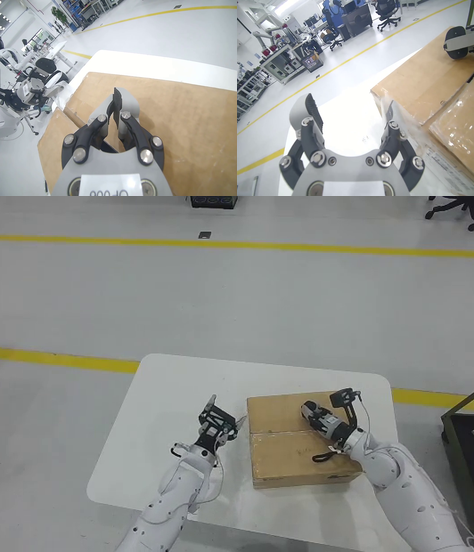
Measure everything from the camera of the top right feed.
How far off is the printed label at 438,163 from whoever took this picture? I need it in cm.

12 cm

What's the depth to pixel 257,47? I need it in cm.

347 cm

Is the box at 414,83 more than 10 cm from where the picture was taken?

yes

